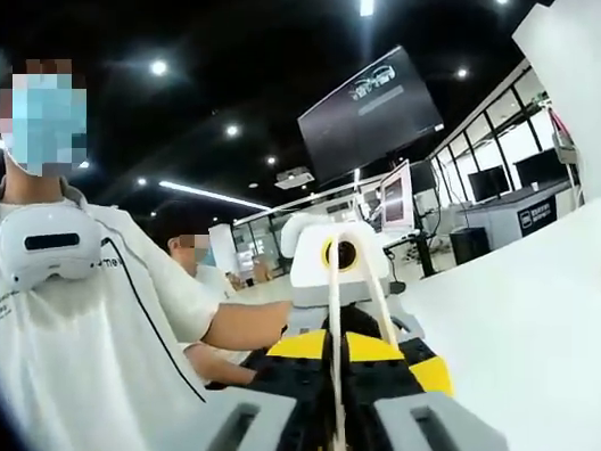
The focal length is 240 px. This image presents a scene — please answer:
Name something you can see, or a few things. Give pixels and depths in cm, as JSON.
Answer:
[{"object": "dark hanging screen", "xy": [369, 113], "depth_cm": 78.1}]

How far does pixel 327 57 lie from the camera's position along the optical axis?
212.3cm

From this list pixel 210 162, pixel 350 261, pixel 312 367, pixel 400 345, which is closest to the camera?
pixel 312 367

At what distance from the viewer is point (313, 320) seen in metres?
0.16

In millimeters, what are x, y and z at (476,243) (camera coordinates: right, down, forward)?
(1702, 179, 1878)

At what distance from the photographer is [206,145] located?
3.21 meters

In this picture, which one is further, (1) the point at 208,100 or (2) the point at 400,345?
(1) the point at 208,100

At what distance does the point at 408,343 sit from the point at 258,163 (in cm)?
432.2

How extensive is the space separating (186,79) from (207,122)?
828 mm

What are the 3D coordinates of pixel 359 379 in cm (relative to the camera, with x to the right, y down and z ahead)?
(1.9, 5.5, 7.1)

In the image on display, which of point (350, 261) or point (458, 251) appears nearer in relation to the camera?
point (350, 261)

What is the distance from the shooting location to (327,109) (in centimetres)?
92.1

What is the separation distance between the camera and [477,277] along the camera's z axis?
441mm

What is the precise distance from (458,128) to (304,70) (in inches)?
136.79

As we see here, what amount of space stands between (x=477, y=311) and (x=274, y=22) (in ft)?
7.82

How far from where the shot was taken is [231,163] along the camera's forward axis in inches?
154.58

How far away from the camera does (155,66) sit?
1.61 metres

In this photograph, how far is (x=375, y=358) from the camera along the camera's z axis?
0.272 ft
